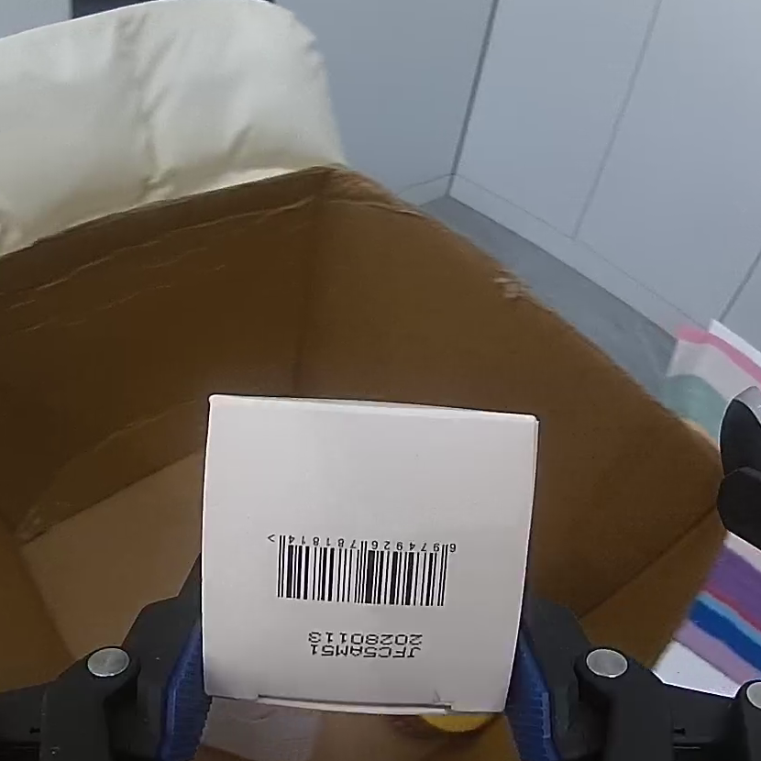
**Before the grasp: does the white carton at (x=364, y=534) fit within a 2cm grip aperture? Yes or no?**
no

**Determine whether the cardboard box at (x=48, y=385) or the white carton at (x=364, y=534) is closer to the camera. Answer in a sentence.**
Comparing the cardboard box at (x=48, y=385) and the white carton at (x=364, y=534), the smaller distance from the camera belongs to the white carton.

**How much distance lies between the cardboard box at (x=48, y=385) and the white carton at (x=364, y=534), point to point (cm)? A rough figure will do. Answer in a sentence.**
The real-world distance between the cardboard box at (x=48, y=385) and the white carton at (x=364, y=534) is approximately 28cm.

